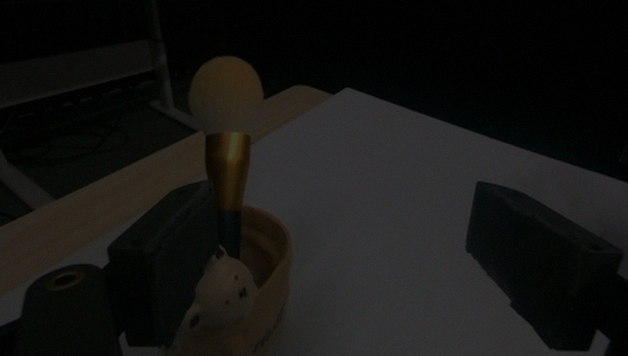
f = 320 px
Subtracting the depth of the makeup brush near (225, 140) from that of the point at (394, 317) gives 5.4 cm.
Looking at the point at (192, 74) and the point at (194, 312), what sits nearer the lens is the point at (194, 312).
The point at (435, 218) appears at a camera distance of 33.5 cm.
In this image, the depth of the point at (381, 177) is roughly 37.9 cm.
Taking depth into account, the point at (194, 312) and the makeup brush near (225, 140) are 9.6 cm apart.
